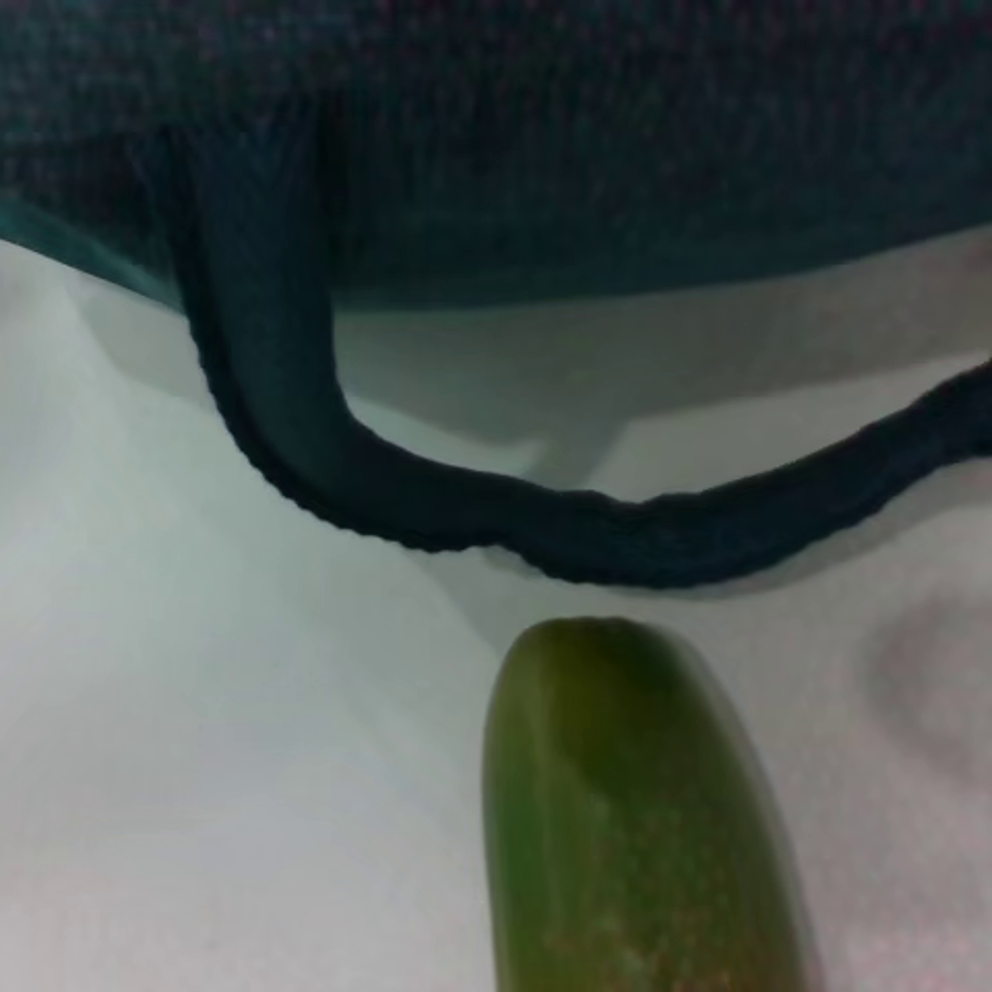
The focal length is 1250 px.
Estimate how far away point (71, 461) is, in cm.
27.7
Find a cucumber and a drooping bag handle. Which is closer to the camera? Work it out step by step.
Cucumber: at (641, 877), depth ~ 18.8 cm
Drooping bag handle: at (751, 515), depth ~ 21.2 cm
Compare the depths: 18.8 < 21.2
Answer: cucumber
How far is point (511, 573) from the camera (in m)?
0.248
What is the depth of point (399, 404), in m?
0.259
